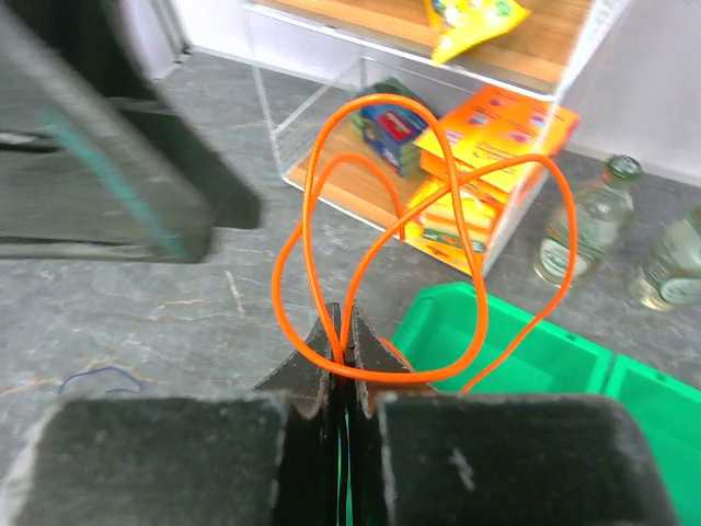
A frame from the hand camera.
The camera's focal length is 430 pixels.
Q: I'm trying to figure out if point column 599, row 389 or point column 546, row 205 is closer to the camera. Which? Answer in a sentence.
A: Point column 599, row 389 and point column 546, row 205 differ in depth, and the closer of them is point column 599, row 389.
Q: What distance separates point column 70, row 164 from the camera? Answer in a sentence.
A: Relative to the camera, point column 70, row 164 sits at a depth of 8.7 cm.
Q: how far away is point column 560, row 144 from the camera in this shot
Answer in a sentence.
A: From the viewpoint of this photo, point column 560, row 144 is 42.0 cm away.
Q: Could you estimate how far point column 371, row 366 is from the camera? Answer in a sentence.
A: The range from the camera to point column 371, row 366 is 9.3 cm.
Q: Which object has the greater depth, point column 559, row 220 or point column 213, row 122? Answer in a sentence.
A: Comparing point column 559, row 220 with point column 213, row 122, the object at greater depth is point column 213, row 122.
